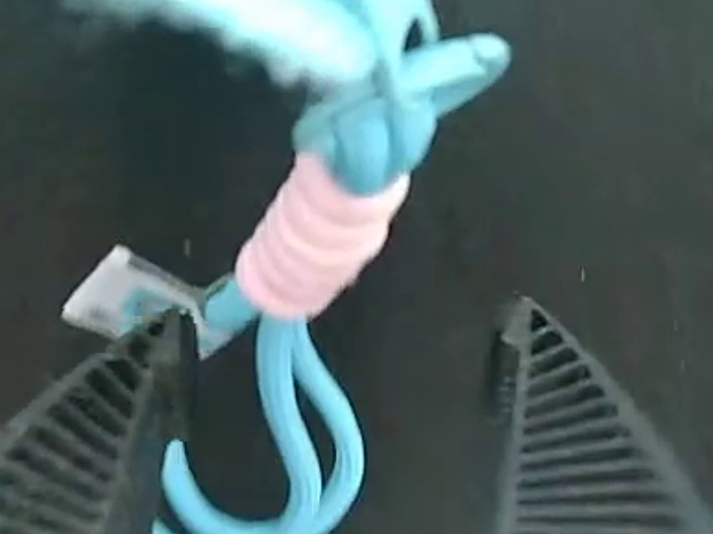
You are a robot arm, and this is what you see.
- larger camera distance the spot at (x=575, y=60) or the spot at (x=309, y=486): the spot at (x=575, y=60)
- farther of the spot at (x=215, y=431) and the spot at (x=521, y=409): the spot at (x=215, y=431)
- depth reading for the spot at (x=87, y=185): 0.20 meters
- depth of the spot at (x=423, y=364): 0.21 meters
- 3D dist the spot at (x=309, y=486) to the spot at (x=575, y=60): 0.15 meters
- viewer distance to the spot at (x=60, y=170): 0.20 meters
- distance from the spot at (x=60, y=170) to the spot at (x=215, y=431): 0.07 meters
